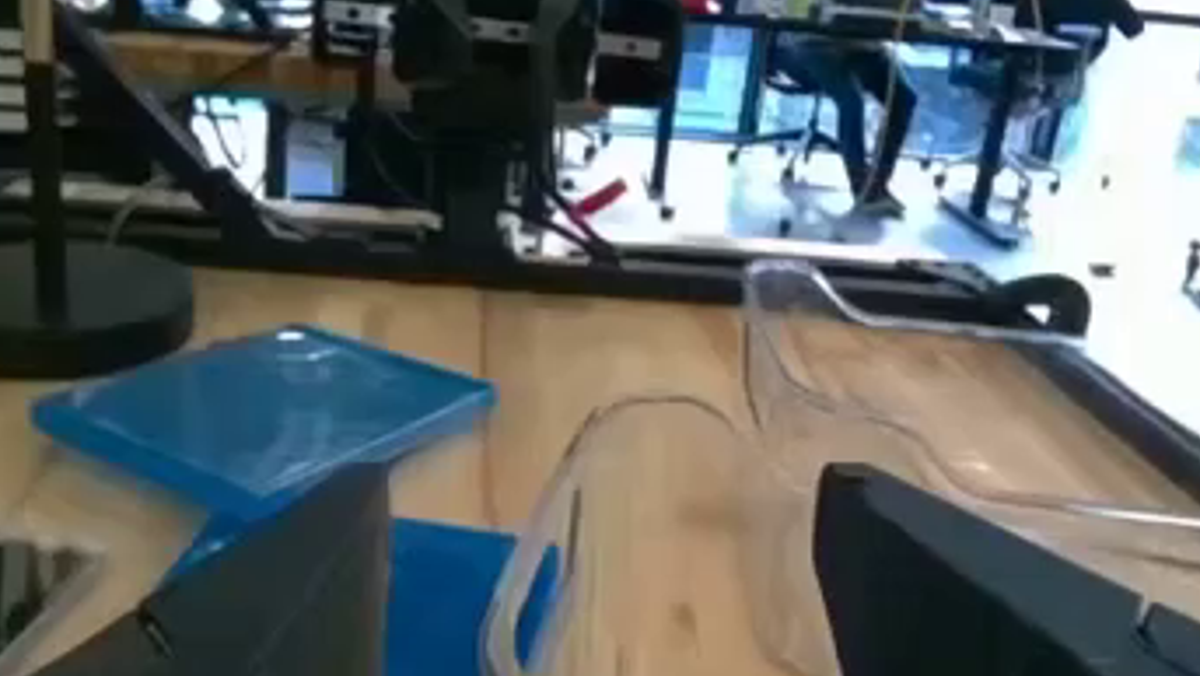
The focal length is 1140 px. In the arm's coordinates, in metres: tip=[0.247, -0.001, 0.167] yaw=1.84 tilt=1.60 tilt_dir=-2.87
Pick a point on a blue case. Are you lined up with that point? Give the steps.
Blue case: pixel (285, 404)
Going straight down, the gripper lands: below the picture
Offset right in the picture ≈ -0.110 m
Offset up in the picture ≈ 0.381 m
Picture right, in the arm's axes = (cos(yaw), sin(yaw)) = (cos(1.84), sin(1.84)) = (-0.266, 0.964)
Picture up, in the arm's axes = (-sin(yaw), cos(yaw)) = (-0.964, -0.266)
Move = offset right × picture right + offset up × picture up = -0.110 × (-0.266, 0.964) + 0.381 × (-0.964, -0.266) = (-0.338, -0.207) m
Goal = tip + move = (0.247, -0.001) + (-0.338, -0.207) = (-0.091, -0.208) m
Distance to move = √((-0.338)² + (-0.207)²) = 0.396 m
Lined up (within 0.02 m)? 0.396 ≥ 0.02, so no
